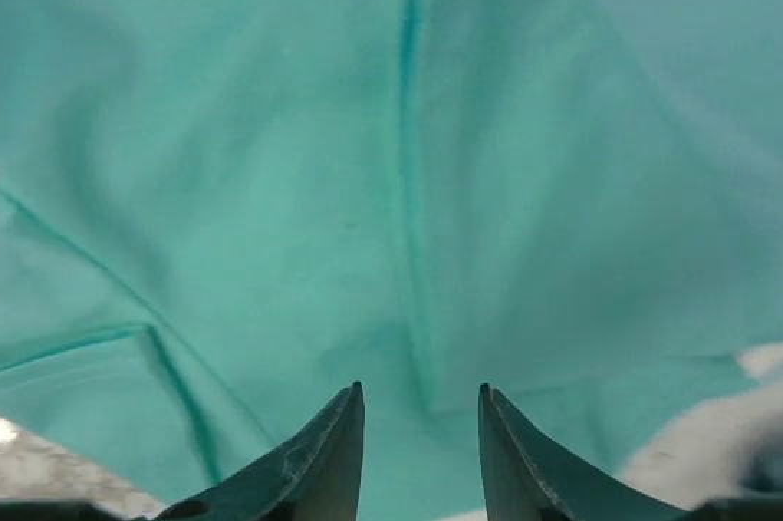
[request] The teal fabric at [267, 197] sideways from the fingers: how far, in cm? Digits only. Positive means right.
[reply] -5.6
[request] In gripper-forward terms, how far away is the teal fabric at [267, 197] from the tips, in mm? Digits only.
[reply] 90
